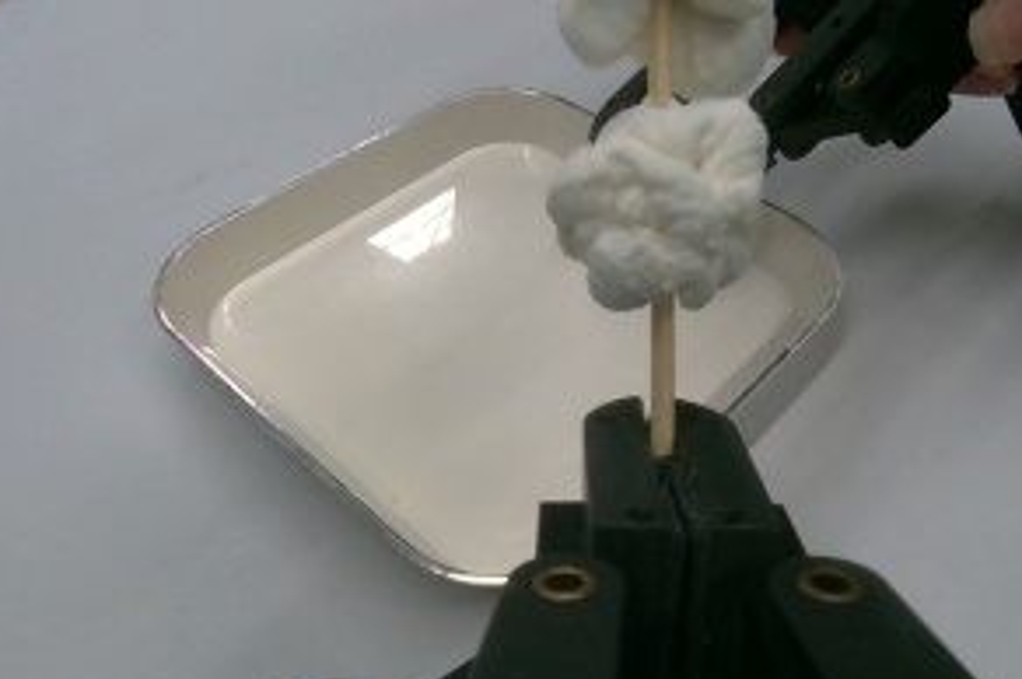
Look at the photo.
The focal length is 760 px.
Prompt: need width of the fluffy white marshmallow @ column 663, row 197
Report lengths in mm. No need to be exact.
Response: 28 mm.

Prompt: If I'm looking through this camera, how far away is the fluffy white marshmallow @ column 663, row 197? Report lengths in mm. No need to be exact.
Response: 86 mm.

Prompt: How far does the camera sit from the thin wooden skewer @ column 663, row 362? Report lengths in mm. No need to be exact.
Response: 97 mm.

